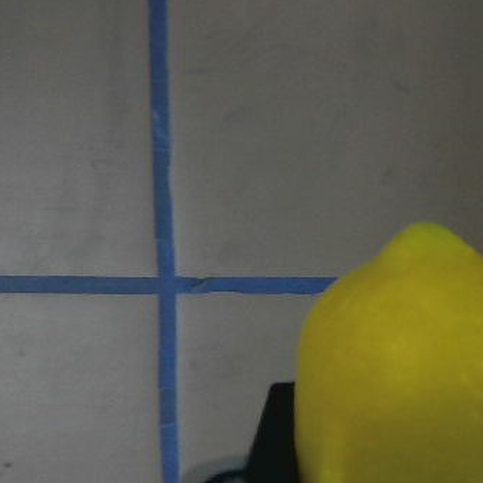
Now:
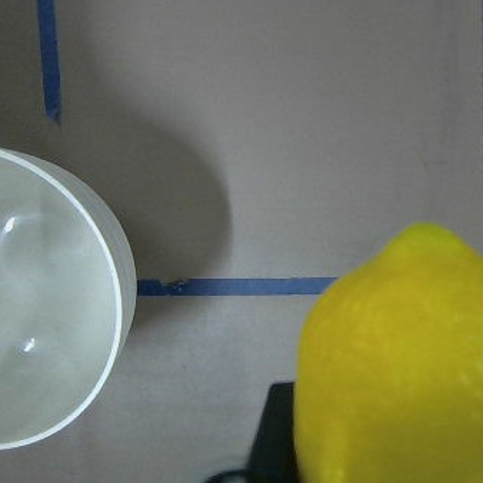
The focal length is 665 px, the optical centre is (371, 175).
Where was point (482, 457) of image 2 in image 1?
moved
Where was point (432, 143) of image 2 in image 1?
[99, 144]
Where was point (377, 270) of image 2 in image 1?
moved
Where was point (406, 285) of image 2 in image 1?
moved
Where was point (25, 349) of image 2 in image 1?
out of view
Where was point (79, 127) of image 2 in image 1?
out of view
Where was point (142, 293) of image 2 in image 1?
out of view
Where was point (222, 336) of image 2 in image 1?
out of view
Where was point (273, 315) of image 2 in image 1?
out of view
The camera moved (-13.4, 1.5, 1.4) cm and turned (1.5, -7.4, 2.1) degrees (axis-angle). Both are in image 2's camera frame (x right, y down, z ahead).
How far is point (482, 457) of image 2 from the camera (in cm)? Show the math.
Match in image 1: it moved, so can't triangulate
Depth by eye ~ 11.7 cm
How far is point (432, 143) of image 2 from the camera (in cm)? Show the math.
Match in image 1: (99, 144)
Lens distortion: small
Corrected for the turn = (99, 144) rotated by (-1.5, 7.4, -2.1) degrees = (194, 170)
Parallax in x = 194 - 432 = -238 px
Pixels from centre = 194 - 371 = -177 px
Depth = (focal length * move right - pixels from centre * move ahead) / parallax = (665 * (-13.4) - (-177) * 1.4) / (-238) = (-8911 - (-247.8)) / (-238) = -8663.2 / (-238) = 36.4 cm
